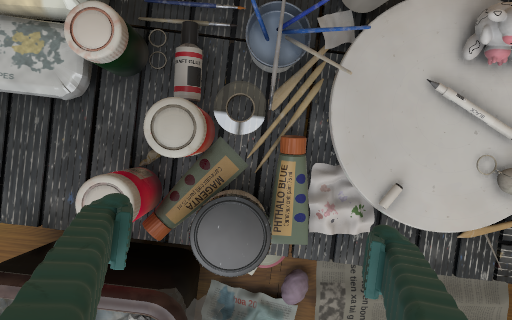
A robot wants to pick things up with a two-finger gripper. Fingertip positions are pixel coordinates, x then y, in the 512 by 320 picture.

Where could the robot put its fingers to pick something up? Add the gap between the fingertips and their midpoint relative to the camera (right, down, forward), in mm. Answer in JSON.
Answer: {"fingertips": [[379, 186], [401, 203]], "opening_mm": 34, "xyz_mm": [163, 42, 488]}

